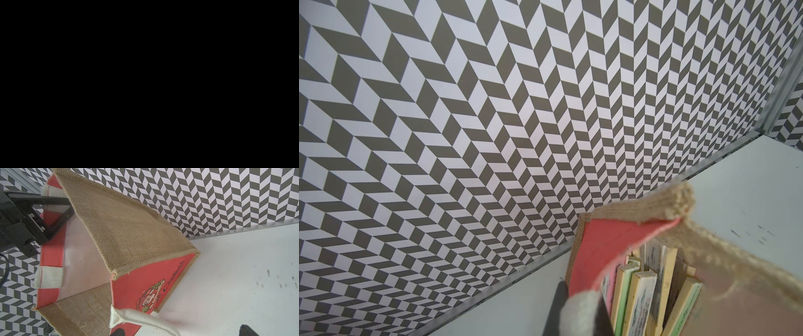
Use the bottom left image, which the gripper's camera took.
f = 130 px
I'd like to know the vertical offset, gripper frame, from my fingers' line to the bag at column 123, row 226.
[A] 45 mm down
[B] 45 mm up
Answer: B
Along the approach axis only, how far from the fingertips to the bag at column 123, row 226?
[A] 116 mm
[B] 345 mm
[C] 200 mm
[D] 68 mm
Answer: A
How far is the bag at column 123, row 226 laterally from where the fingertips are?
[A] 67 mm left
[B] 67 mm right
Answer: A
